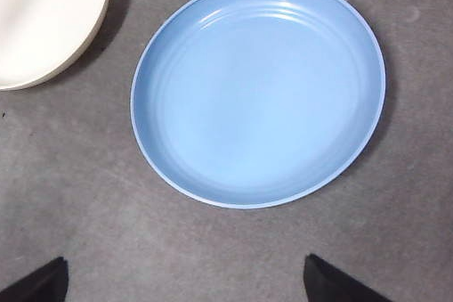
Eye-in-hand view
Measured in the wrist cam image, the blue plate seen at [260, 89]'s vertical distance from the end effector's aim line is 0.015 m up.
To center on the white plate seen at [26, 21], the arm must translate left.
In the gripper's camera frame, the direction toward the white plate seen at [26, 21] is up.
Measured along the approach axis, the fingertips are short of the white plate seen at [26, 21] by 0.341 m.
